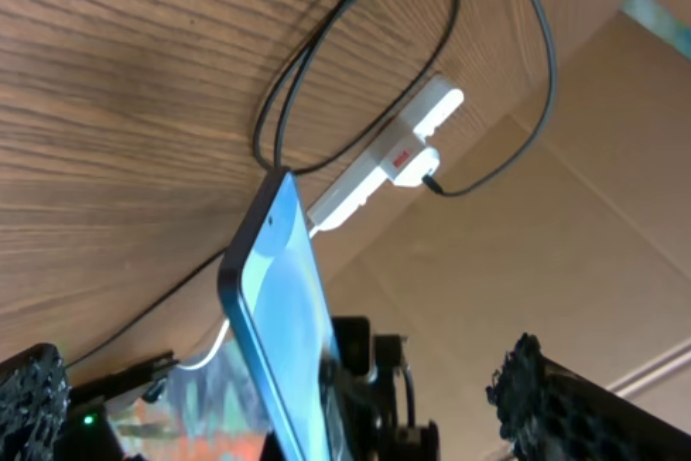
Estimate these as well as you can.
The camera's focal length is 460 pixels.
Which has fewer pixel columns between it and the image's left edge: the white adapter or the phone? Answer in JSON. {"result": "the phone"}
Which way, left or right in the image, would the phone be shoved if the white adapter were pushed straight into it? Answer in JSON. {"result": "left"}
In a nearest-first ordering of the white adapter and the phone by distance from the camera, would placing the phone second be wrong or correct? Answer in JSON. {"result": "wrong"}
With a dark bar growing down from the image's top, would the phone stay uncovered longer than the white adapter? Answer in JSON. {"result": "yes"}
